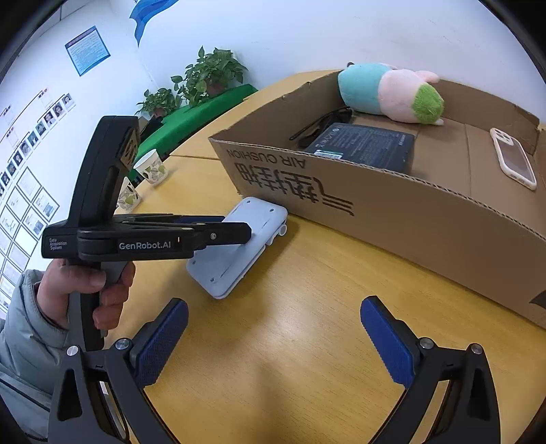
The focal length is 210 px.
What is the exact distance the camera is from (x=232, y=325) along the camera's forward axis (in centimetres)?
16.5

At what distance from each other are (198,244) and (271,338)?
89mm

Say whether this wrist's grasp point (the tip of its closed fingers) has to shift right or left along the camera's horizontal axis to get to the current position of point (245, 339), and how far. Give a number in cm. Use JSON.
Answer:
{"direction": "left", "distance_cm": 2.4}

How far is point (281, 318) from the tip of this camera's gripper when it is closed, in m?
0.038

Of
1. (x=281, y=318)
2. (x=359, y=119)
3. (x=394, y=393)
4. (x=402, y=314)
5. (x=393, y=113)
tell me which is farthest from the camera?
(x=359, y=119)

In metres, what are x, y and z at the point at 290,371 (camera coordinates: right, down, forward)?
(0.012, 0.095, 0.128)

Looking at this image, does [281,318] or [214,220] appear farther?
[214,220]

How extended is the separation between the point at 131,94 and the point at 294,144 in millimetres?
2216

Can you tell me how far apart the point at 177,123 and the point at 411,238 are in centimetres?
118.8

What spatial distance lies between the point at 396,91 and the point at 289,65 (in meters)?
0.880

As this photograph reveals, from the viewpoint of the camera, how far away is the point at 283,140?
0.277m

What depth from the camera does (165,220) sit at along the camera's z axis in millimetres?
185

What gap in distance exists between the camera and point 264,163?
166mm

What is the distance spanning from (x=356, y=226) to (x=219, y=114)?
1.130 m

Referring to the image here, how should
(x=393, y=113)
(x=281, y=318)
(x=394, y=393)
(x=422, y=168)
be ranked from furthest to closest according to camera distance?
1. (x=393, y=113)
2. (x=422, y=168)
3. (x=281, y=318)
4. (x=394, y=393)

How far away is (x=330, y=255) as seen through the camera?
0.175 m

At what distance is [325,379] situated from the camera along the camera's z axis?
0.117 m

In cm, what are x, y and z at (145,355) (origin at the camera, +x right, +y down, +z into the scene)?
(-5.0, 4.6, 6.1)

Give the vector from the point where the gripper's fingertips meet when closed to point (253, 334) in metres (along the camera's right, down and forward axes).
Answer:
(-0.017, 0.041, 0.026)

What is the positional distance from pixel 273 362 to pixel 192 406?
87 millimetres

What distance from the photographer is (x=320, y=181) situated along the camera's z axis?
5.55 inches

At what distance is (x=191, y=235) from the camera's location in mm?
127

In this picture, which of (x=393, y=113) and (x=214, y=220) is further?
(x=393, y=113)

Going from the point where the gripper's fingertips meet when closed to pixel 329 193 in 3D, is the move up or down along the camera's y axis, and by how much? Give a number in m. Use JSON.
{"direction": "up", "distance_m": 0.069}

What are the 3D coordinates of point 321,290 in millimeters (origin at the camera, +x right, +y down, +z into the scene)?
(38, 41, 160)

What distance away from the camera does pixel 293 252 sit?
19.0cm

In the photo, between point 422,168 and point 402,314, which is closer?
point 402,314
